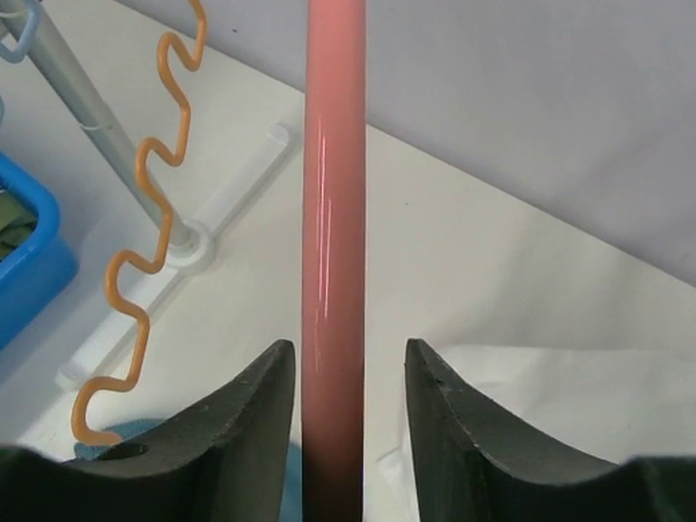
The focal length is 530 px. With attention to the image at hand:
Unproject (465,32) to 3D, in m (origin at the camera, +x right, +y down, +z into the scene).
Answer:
(0.108, -0.210, 0.482)

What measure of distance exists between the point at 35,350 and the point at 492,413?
0.591 metres

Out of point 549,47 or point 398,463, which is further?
point 398,463

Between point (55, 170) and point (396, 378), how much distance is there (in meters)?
0.471

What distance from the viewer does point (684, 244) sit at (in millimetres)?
557

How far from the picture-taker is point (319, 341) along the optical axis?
0.096m

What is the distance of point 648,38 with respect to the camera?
396mm

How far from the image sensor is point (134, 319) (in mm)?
552

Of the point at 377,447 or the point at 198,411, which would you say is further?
the point at 377,447

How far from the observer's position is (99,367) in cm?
53.7

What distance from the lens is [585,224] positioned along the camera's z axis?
614 mm

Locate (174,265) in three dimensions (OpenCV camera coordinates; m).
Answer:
(-0.186, 0.004, 0.566)

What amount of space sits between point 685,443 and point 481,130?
1.268 ft

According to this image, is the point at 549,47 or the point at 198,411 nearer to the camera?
the point at 198,411

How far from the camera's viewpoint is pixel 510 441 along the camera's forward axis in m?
0.078

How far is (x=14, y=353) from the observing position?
555mm

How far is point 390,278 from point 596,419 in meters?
0.280

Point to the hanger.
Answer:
[334, 152]
